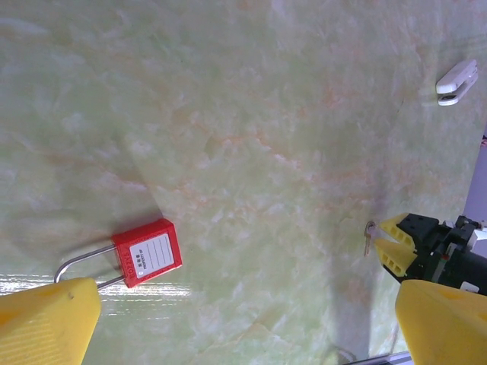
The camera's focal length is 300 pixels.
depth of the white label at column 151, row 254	23.0 cm.
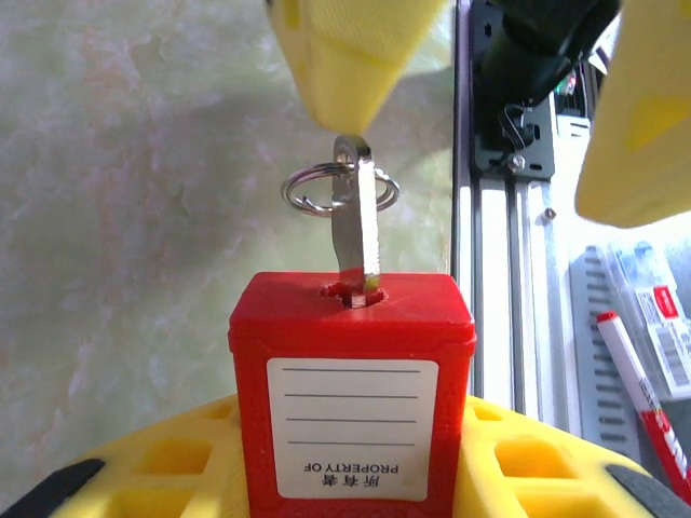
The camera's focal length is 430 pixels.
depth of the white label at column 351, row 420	6.9 cm.
